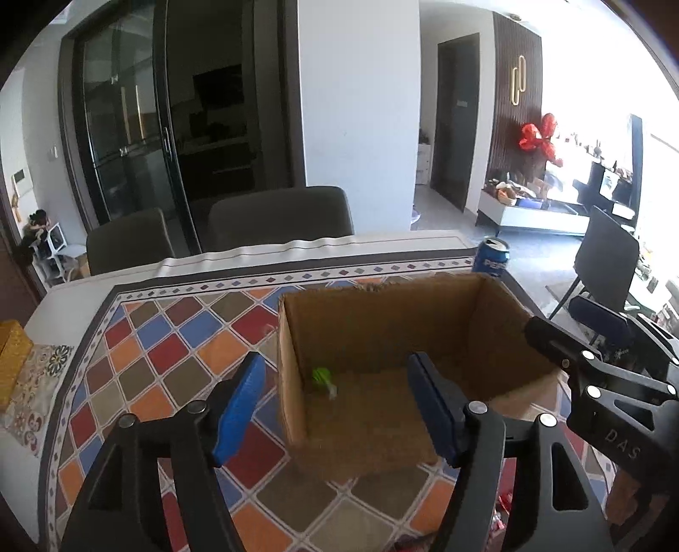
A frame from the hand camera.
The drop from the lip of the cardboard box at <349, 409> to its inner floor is 0.14 metres.
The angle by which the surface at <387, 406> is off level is 2 deg.
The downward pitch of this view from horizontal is 37 deg.
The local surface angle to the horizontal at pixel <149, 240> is 65 deg.
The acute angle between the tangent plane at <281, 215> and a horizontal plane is 63 deg.
